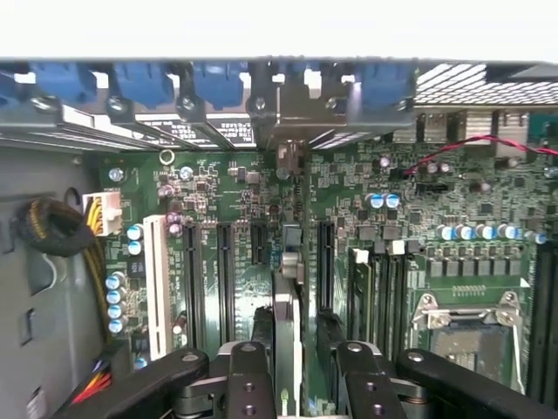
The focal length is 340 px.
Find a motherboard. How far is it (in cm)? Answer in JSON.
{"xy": [419, 253], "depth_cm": 21.8}
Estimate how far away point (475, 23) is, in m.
0.059
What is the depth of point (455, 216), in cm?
21.7
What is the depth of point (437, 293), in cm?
22.1
